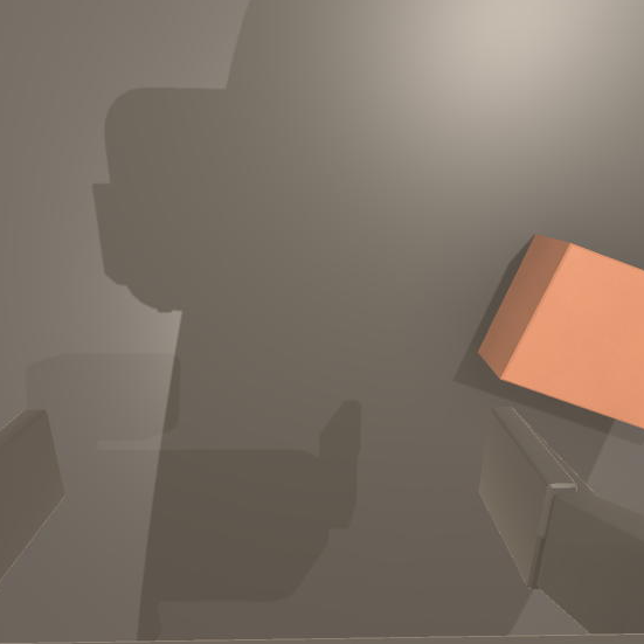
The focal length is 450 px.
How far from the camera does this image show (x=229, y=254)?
0.182 metres

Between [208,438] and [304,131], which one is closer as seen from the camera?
[304,131]

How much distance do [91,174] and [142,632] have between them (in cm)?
23.4

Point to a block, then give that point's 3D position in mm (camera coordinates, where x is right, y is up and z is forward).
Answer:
(575, 331), at (87, -3, 157)

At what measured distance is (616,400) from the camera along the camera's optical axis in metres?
0.164

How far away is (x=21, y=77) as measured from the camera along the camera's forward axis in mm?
165

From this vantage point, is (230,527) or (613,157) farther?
(230,527)

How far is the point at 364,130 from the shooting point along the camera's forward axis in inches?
6.56

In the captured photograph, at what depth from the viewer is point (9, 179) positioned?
17.6 centimetres

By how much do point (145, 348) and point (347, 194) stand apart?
0.107m

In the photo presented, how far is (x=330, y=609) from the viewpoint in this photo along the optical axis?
23.4 cm

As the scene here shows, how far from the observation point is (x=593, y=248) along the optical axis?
176 millimetres

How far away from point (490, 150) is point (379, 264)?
58 millimetres

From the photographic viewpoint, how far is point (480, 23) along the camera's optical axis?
0.156 meters

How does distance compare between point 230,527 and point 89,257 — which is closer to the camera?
point 89,257

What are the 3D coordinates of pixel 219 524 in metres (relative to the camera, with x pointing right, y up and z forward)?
(-0.050, -0.098, 0.220)

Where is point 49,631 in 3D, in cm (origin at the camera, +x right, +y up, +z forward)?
(-14.7, -16.8, 24.5)

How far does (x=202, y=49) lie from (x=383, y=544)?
8.85 inches
